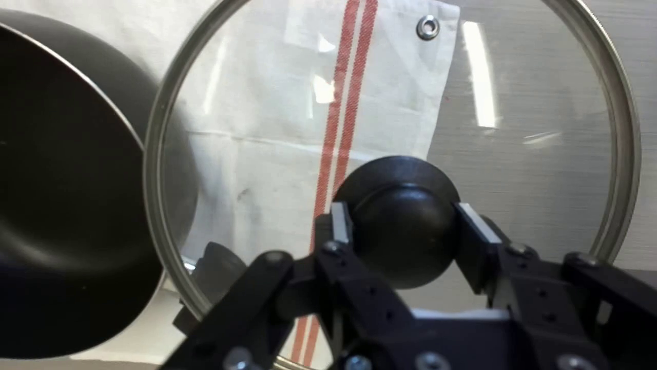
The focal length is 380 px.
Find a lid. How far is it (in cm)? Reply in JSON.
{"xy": [315, 86], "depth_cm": 31.7}
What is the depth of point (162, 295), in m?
0.37
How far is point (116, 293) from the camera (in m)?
0.33
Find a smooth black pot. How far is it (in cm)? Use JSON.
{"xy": [80, 269], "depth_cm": 35.6}
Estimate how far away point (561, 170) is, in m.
0.35
